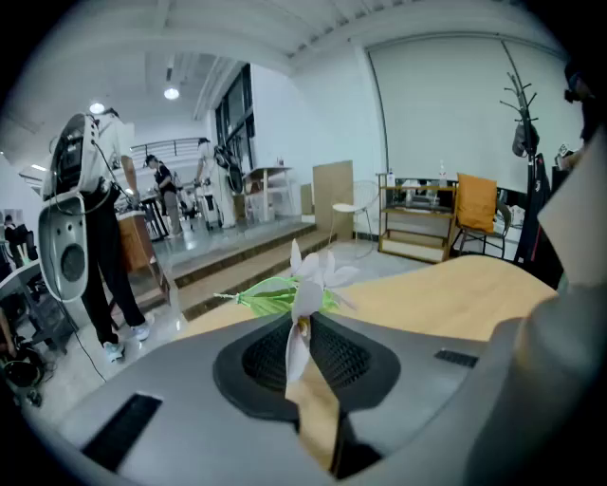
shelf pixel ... column 417, row 223
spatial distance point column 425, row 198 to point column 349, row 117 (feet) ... 4.3
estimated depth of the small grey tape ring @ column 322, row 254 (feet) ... not found
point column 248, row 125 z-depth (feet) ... 9.9
